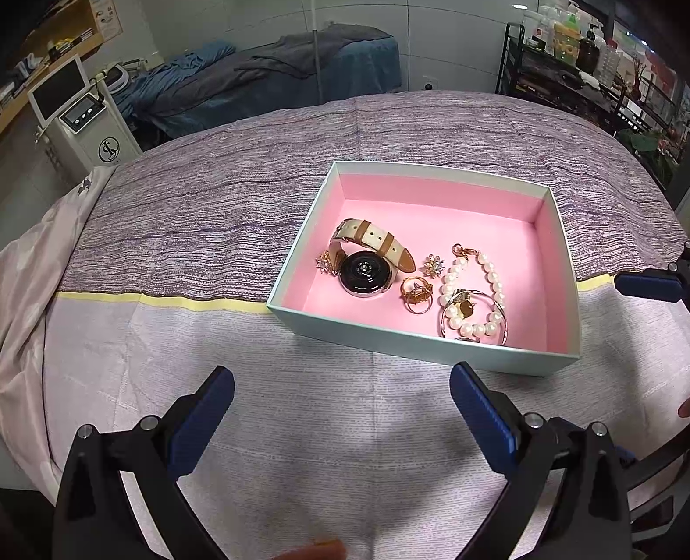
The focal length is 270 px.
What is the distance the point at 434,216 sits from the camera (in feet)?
0.783

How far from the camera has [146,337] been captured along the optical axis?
20.8cm

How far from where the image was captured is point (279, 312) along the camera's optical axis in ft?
0.552

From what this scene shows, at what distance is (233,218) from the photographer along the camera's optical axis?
0.919 feet

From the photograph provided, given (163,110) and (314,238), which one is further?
(163,110)

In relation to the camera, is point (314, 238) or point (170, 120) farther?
point (170, 120)

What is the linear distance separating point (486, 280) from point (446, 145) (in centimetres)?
19.8

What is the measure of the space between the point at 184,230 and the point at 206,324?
0.142 meters

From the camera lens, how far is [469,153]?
28.5 cm

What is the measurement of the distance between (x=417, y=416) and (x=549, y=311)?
0.428 feet

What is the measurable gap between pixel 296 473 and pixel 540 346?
0.198m

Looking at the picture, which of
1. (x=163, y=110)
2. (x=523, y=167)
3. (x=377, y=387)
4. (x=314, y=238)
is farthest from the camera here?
(x=163, y=110)

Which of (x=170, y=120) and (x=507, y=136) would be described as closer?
(x=507, y=136)

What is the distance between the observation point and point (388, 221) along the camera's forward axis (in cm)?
24.5

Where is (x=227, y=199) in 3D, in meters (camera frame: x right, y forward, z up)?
(-0.144, 0.298, 0.100)

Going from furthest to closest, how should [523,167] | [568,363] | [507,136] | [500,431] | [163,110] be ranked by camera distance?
[163,110], [507,136], [523,167], [568,363], [500,431]

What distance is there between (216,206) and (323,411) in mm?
265

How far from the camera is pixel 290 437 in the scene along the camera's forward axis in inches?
6.23

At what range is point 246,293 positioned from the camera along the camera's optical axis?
8.97 inches

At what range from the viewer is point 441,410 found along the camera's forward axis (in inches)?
6.07

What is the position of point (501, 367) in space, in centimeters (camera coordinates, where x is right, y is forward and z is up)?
(10.3, 14.7, -5.6)

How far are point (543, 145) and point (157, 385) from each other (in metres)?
0.538

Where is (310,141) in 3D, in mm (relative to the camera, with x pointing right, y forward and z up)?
(-49, 347, 199)
